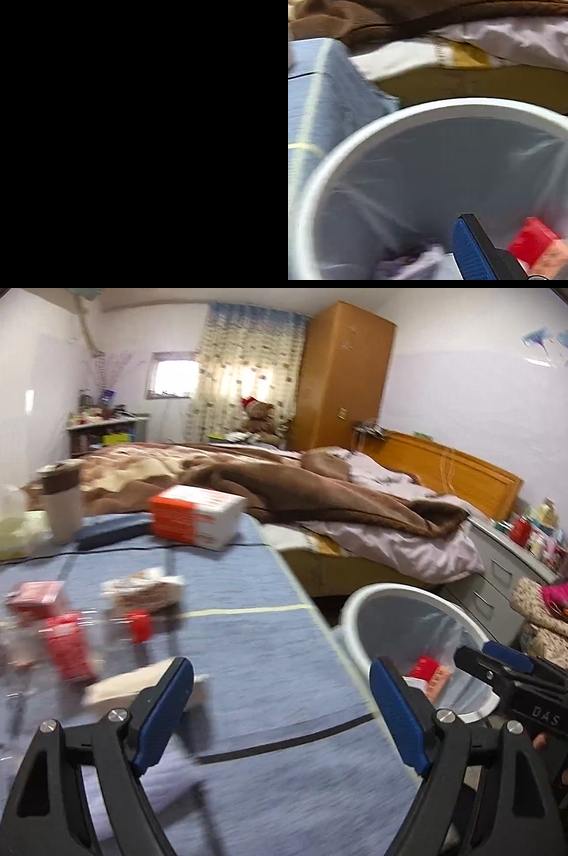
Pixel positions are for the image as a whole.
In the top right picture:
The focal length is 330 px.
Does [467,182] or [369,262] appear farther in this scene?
[467,182]

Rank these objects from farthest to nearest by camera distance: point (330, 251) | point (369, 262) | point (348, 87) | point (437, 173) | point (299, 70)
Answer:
point (348, 87) → point (299, 70) → point (437, 173) → point (369, 262) → point (330, 251)

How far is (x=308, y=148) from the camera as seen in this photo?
0.284 m

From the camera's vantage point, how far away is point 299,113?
0.326 metres

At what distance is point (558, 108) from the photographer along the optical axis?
0.697 m

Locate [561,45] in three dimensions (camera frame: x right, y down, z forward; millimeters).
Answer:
(277, -185, 603)

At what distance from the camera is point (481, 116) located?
29.6cm

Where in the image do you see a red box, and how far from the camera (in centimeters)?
[540, 247], 26.8 centimeters

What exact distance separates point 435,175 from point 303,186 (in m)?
0.128

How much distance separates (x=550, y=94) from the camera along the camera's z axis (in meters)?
0.677

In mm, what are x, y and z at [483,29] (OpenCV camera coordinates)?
(120, -222, 634)

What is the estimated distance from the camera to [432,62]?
64.9 centimetres

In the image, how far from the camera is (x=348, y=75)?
501mm

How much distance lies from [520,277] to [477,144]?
0.225 metres

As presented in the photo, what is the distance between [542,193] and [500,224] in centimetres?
5.6

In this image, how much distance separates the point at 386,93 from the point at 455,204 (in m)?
0.391

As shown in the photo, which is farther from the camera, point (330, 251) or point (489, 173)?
point (489, 173)

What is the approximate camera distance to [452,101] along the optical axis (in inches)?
11.85
